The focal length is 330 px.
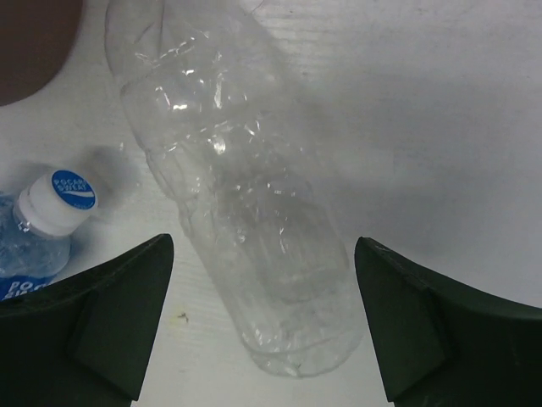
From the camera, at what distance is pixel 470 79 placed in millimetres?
153

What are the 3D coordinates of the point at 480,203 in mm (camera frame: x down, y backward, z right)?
(0, -171, 110)

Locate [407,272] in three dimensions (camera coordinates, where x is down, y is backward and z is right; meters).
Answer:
(0.021, -0.101, 0.042)

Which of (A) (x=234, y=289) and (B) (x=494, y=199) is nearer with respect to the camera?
(B) (x=494, y=199)

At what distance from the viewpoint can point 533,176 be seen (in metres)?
0.163

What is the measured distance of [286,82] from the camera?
0.165 metres

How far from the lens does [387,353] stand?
4.36 inches

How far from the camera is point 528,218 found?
0.170 metres

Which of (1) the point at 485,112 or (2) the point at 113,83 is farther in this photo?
(2) the point at 113,83

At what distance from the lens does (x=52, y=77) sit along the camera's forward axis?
0.589ft

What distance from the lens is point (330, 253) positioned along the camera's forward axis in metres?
0.193

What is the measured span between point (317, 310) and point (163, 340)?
0.112 m

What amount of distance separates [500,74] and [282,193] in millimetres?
117

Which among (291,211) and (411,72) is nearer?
(411,72)

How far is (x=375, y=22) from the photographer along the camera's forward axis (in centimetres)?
15.0

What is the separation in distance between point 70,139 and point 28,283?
8.2cm

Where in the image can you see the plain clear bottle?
[246, 237]

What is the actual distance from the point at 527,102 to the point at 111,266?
18.8 cm
